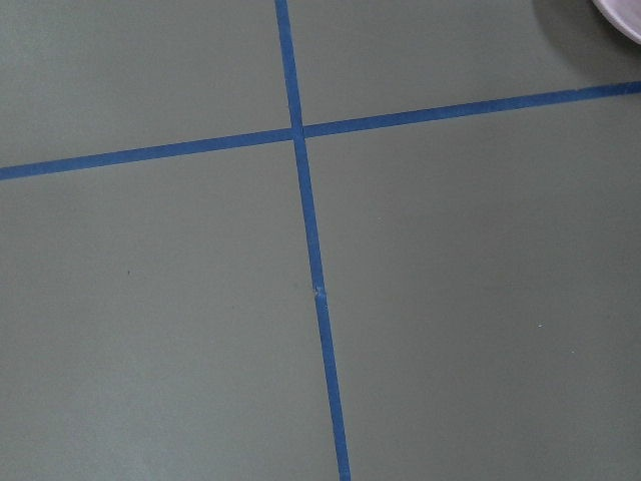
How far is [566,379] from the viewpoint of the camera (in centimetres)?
41.0

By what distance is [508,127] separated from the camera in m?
0.392

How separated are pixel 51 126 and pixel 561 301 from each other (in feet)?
1.501

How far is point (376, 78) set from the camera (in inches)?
15.23

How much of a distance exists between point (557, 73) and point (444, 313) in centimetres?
22.2

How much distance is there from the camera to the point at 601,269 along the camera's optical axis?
0.402m

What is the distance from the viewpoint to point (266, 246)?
397mm

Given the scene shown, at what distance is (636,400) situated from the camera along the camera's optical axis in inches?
16.22

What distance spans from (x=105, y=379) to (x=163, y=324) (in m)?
0.071

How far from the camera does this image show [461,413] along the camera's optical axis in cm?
41.2

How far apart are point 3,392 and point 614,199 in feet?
1.818

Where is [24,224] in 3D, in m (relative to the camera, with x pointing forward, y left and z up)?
(0.393, 0.251, 0.015)

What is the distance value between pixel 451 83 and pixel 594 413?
31.6cm

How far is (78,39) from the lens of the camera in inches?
15.01

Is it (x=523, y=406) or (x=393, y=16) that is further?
(x=523, y=406)

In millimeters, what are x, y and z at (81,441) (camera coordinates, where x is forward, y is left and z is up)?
(409, 211, -175)

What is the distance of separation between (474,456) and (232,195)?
12.33 inches

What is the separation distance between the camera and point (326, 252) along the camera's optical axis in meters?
0.398

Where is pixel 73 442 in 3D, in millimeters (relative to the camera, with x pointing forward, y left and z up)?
(409, 218, -175)
